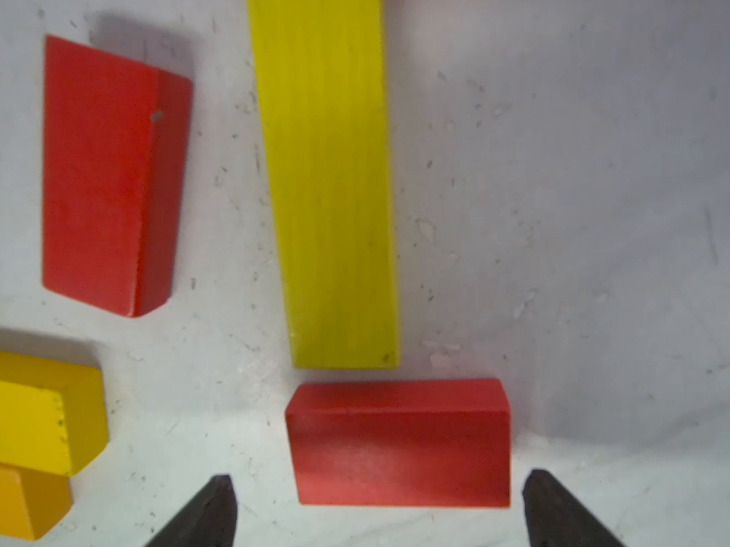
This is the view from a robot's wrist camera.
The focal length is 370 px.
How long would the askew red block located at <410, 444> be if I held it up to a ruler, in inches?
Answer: ~2.4 inches
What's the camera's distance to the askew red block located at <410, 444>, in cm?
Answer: ~10.0 centimetres
